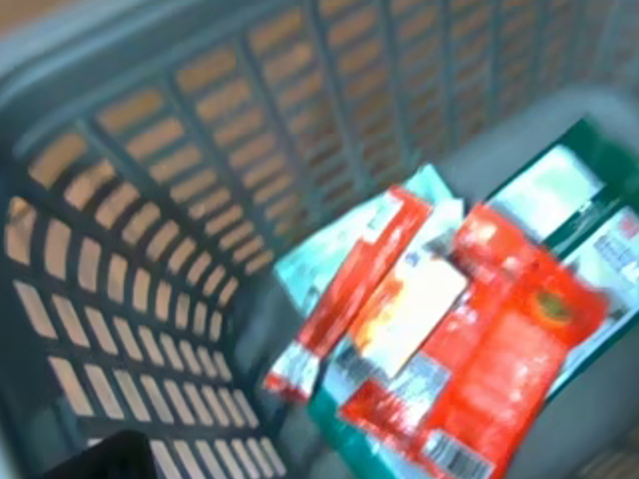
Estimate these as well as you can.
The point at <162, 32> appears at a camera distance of 0.27 metres.
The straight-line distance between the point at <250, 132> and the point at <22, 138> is 0.11 metres.
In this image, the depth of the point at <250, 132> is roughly 0.35 metres.
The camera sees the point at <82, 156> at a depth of 0.30 metres.
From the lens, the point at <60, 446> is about 0.23 metres away.
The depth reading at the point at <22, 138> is 0.28 metres.
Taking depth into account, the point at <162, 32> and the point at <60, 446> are 0.16 metres apart.
